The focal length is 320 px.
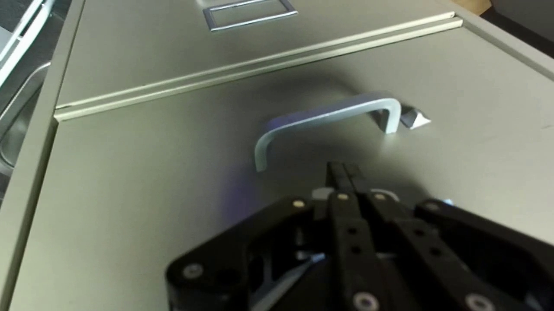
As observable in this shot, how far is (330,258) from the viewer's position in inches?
3.53

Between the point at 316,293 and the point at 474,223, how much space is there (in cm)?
6.5

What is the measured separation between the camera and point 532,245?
9.8 centimetres

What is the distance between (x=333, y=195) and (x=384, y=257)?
36 mm

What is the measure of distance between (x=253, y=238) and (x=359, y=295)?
0.039m

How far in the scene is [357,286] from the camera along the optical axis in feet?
0.238

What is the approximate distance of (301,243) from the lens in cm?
12.3

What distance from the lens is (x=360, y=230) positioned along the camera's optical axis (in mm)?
99

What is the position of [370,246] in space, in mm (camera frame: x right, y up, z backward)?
(26, -26, -91)

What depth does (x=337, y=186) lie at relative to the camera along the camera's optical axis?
0.462 feet

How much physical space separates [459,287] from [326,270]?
3.2 cm

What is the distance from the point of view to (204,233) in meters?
0.280

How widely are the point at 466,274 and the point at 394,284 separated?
17 mm

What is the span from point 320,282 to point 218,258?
2.9 cm

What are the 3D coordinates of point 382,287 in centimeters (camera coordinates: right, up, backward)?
(2.4, -3.0, -7.3)

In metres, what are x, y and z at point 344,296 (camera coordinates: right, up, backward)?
(0.014, -0.031, -0.069)

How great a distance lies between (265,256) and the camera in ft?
0.346

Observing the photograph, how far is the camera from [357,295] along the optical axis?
7.0cm
